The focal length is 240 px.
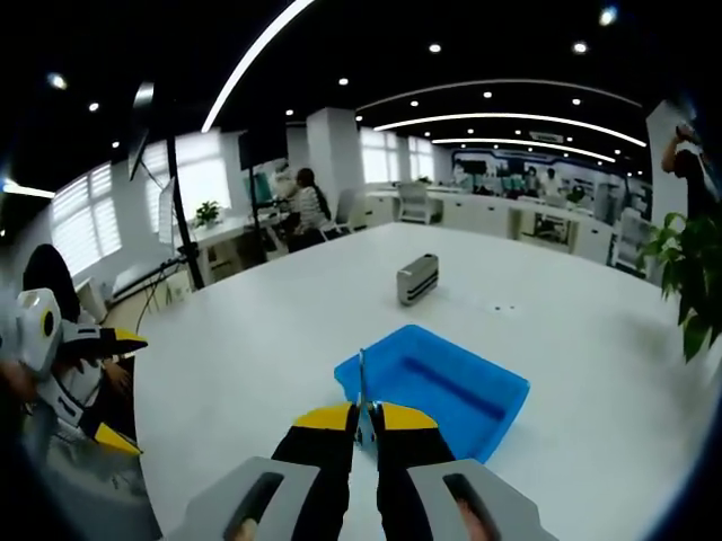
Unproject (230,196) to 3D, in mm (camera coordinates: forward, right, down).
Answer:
(3483, -2349, -1607)

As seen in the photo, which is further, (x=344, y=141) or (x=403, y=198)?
(x=344, y=141)

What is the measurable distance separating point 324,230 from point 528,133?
17.223 feet

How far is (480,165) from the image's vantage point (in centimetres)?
447.2

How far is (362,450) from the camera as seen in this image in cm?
19.2

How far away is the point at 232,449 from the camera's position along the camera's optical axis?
18.3 cm

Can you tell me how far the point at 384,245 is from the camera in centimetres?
79.7

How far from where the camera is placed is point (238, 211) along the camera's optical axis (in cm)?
367.5

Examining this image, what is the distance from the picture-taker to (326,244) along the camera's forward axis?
34.66 inches

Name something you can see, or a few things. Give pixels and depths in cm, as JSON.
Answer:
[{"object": "blue rectangular plastic container", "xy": [451, 389], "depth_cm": 24.6}]

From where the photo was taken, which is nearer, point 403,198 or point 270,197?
point 270,197

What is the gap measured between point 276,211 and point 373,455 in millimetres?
2384

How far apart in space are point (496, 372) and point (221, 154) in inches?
180.55

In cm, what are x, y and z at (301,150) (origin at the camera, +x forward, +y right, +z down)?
(404.7, -124.5, -274.1)

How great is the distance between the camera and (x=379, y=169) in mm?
5192

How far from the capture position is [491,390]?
0.212m

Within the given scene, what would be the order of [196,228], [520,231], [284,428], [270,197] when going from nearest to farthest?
[284,428], [270,197], [196,228], [520,231]

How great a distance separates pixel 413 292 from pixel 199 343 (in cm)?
41.5
